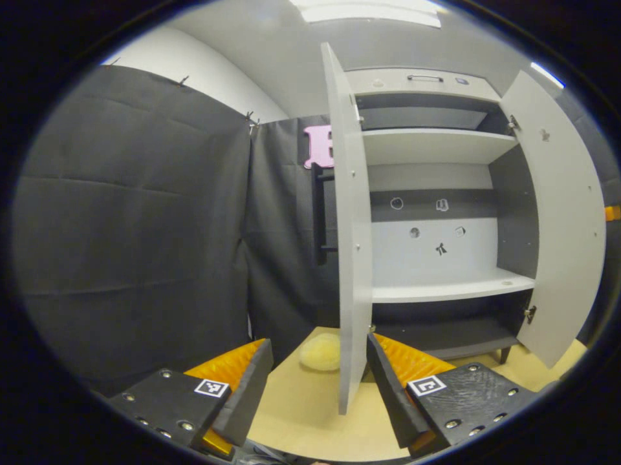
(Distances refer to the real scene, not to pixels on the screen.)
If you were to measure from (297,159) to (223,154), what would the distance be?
0.419 meters

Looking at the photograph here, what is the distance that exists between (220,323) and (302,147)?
1156 millimetres

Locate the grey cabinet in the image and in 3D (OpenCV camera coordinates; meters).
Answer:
[440,294], at (0.319, 0.171, 0.414)

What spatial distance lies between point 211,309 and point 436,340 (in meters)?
0.914

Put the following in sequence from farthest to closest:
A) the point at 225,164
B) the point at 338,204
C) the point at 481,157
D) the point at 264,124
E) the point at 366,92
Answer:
the point at 264,124
the point at 225,164
the point at 481,157
the point at 366,92
the point at 338,204

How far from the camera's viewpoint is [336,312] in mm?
964

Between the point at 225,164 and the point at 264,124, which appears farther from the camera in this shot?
the point at 264,124

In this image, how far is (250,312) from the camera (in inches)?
41.69

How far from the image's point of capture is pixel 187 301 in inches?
28.02

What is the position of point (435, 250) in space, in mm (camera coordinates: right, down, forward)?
(466, 74, 669)

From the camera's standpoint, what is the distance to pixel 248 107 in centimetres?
172.1

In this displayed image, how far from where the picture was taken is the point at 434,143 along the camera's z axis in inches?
19.26

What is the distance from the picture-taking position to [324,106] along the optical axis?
255.5 centimetres

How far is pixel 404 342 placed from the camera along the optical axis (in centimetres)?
51.7

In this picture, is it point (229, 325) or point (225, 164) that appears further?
point (225, 164)

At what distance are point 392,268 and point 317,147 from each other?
843mm

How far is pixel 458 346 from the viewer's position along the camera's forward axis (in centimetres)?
41.3

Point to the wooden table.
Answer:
(305, 420)

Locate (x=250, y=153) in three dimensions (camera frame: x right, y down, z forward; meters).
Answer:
(-0.384, -0.574, 1.194)
